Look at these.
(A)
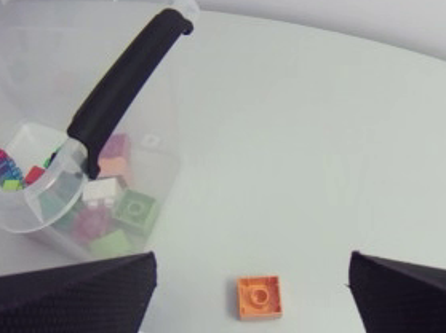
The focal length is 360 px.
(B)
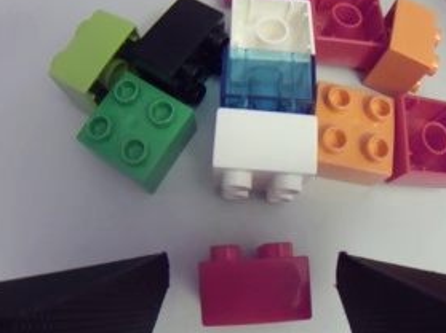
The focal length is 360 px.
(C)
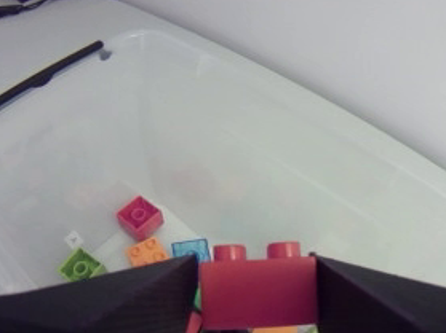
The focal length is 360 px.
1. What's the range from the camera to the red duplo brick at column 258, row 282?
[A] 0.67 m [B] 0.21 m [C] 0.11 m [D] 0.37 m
C
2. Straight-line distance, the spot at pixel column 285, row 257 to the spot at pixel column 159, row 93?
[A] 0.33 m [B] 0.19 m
B
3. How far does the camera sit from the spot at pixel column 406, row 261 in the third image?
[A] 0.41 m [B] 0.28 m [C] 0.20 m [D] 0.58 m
C
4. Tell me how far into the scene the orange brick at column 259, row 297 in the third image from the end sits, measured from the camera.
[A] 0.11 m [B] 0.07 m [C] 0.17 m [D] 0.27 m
D
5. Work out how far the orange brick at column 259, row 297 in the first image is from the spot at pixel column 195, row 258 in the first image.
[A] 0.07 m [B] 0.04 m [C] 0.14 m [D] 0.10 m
A
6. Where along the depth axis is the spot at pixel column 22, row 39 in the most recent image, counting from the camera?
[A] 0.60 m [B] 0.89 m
A
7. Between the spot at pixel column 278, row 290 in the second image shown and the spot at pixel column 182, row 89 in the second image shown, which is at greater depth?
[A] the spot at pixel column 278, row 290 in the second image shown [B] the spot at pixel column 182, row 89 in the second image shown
B
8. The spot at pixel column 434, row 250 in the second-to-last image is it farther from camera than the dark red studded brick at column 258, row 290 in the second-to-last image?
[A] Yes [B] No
A
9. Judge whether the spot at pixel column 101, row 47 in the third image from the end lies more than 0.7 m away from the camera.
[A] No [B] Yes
A
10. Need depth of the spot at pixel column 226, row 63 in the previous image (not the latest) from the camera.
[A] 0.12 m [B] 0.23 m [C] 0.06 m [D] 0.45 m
A
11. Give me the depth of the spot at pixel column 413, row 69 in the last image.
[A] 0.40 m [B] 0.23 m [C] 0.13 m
A
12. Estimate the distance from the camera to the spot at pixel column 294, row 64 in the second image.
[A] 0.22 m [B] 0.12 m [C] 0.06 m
B
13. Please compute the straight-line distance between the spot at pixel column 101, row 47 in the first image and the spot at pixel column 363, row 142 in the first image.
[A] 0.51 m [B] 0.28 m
B
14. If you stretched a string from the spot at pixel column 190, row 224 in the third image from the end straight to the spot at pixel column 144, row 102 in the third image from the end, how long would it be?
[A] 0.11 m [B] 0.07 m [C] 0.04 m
A
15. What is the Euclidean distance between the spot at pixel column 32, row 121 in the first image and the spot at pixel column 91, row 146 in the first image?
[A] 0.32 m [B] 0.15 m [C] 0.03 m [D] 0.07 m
A
